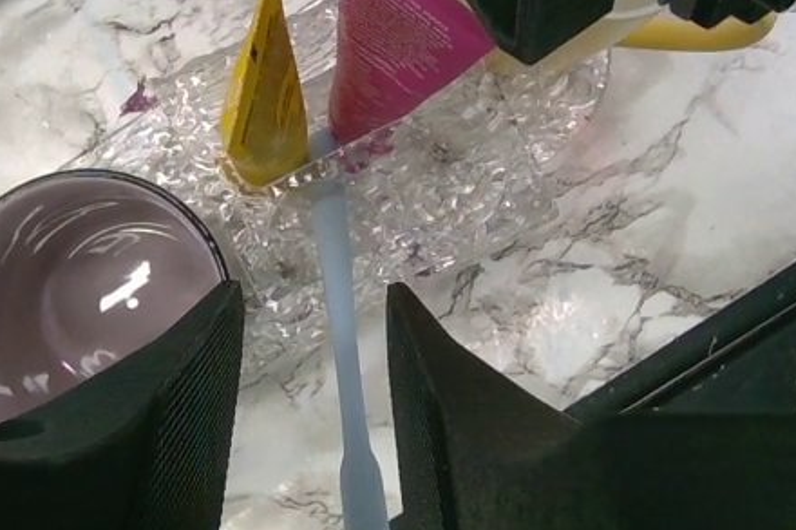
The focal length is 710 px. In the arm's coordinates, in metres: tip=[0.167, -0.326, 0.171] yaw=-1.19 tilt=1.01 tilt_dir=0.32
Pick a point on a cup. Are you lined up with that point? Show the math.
Cup: at (80, 265)
Where the gripper would land if lowered vertically: (294, 300)
Offset right in the picture: about -0.085 m
Offset up in the picture: about 0.015 m
Picture right, in the arm's axes = (cos(yaw), sin(yaw)) = (cos(-1.19), sin(-1.19)) = (0.372, -0.928)
Picture up, in the arm's axes = (-sin(yaw), cos(yaw)) = (0.928, 0.372)
Move = offset right * picture right + offset up * picture up = -0.085 * (0.372, -0.928) + 0.015 * (0.928, 0.372) = (-0.018, 0.084) m
New position = tip + move = (0.167, -0.326) + (-0.018, 0.084) = (0.149, -0.242) m
Length of the move = sqrt((-0.018)^2 + 0.084^2) = 0.086 m
Lined up (within 0.02 m)? 0.086 >= 0.02, so no
